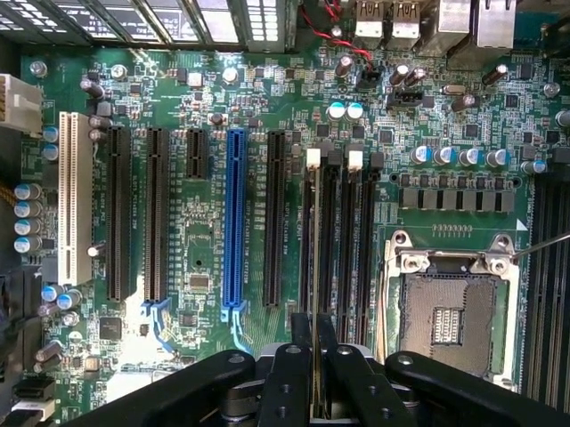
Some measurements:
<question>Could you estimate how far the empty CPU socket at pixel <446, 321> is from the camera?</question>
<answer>I'd say 189 millimetres.</answer>
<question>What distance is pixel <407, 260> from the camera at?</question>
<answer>It's roughly 181 millimetres from the lens.</answer>
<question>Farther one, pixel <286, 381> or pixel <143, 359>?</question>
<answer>Pixel <143, 359> sits farther back.</answer>
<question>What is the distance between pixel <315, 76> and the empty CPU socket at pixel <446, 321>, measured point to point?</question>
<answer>About 149 millimetres.</answer>
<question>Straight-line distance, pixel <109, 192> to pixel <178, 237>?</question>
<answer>~42 millimetres</answer>
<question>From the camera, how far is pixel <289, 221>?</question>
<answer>187 millimetres.</answer>
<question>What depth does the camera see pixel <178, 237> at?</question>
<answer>188 millimetres, roughly.</answer>
